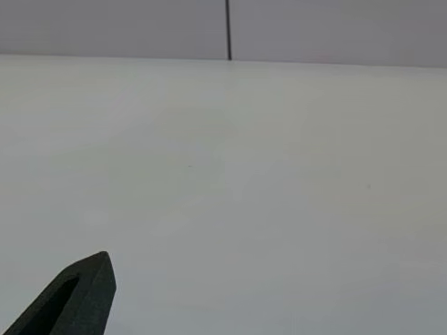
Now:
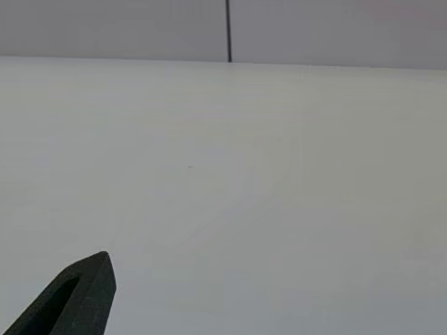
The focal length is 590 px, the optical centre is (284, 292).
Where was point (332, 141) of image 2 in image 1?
[332, 140]
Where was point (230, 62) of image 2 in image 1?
[230, 60]
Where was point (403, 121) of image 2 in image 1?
[403, 120]
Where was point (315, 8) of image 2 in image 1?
[315, 6]
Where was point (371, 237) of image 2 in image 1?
[371, 236]
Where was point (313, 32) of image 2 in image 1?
[313, 30]
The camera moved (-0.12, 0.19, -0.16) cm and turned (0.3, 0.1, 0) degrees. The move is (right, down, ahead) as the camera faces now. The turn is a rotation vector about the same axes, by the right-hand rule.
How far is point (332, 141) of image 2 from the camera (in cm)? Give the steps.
Match in image 1: (332, 140)
Lens distortion: small
Without the rotation = (332, 140) rotated by (-0.3, -0.1, 0) degrees = (331, 143)
Parallax in y = 143 - 141 = 2 px, too small to triangulate
Depth: about 54.9 cm
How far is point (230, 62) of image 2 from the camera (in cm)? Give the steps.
Match in image 1: (230, 60)
Lens distortion: small
Without the rotation = (230, 60) rotated by (-0.3, -0.1, 0) degrees = (229, 64)
Parallax in y = 64 - 62 = 2 px, too small to triangulate
Depth: about 67.6 cm
